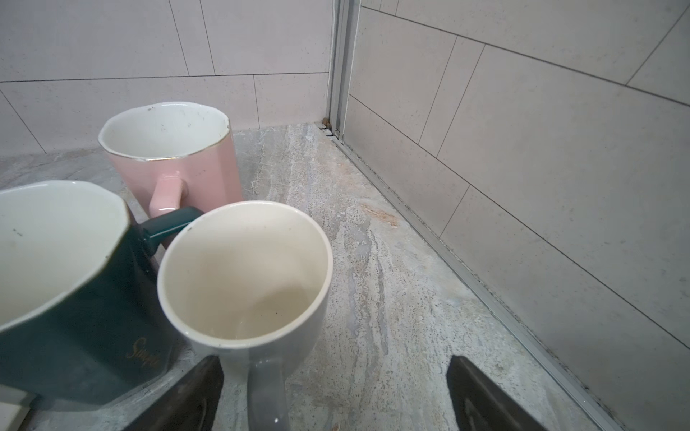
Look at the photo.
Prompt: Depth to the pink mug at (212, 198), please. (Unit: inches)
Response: 6.7 inches

